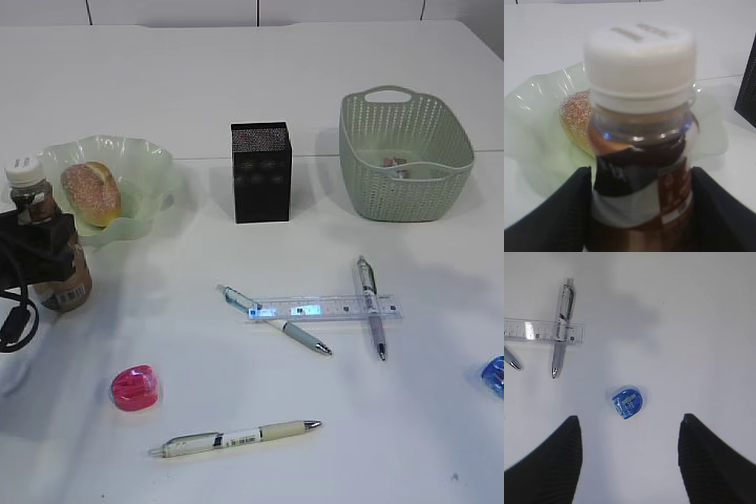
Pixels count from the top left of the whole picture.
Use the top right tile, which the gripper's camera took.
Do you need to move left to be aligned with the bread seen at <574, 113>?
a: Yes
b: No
a
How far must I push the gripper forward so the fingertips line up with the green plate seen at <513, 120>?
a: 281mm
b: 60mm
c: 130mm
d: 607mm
c
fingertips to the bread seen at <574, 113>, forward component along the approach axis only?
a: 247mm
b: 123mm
b
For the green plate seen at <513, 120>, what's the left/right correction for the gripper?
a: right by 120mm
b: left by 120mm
b
